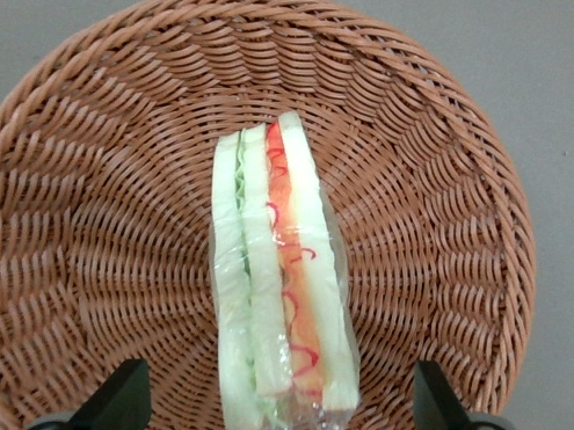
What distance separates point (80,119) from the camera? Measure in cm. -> 24 centimetres
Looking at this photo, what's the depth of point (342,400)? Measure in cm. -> 15 centimetres
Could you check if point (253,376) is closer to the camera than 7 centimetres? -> No
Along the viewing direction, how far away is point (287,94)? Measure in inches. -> 10 inches
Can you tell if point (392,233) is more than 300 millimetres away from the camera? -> No
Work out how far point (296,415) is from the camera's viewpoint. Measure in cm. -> 15 centimetres
